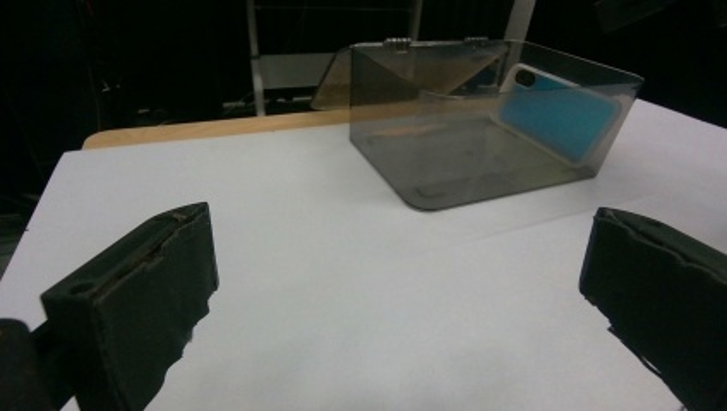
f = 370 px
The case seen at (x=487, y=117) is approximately 0.26 metres in width.
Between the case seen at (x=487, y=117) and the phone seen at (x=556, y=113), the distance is 0.07 metres.
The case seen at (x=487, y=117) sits 0.28 metres from the camera.
